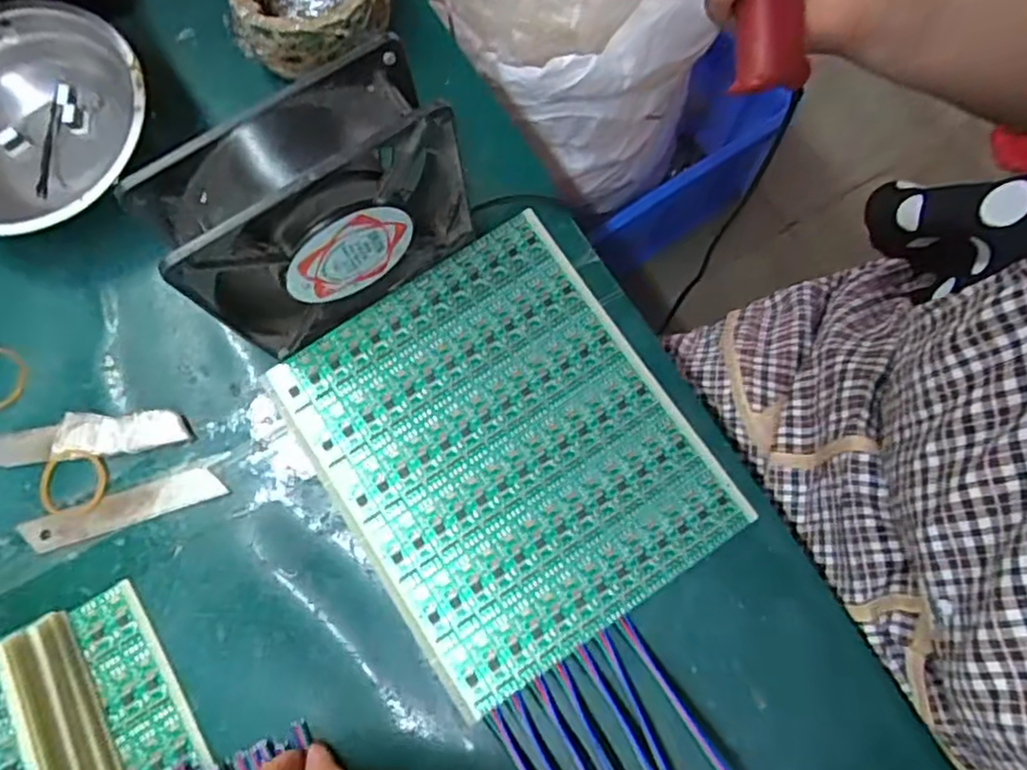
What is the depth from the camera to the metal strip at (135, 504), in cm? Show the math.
Edge pixels: (25, 542), (217, 478)
True size parallel to the image plane ≈ 9.9 cm
Apparent size = √((217 − 25)² + (542 − 478)²) = 202 px
Focal length ≈ 660 px
Depth = focal length × true size ÷ apparent size = 660 × 9.9 ÷ 202 = 32.3 cm
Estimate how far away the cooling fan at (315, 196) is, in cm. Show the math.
Edge pixels: (163, 280), (454, 114)
True size parallel to the image plane ≈ 14.8 cm
Apparent size = √((454 − 163)² + (280 − 114)²) = 335 px
Depth = focal length × true size ÷ apparent size = 660 × 14.8 ÷ 335 = 29.2 cm
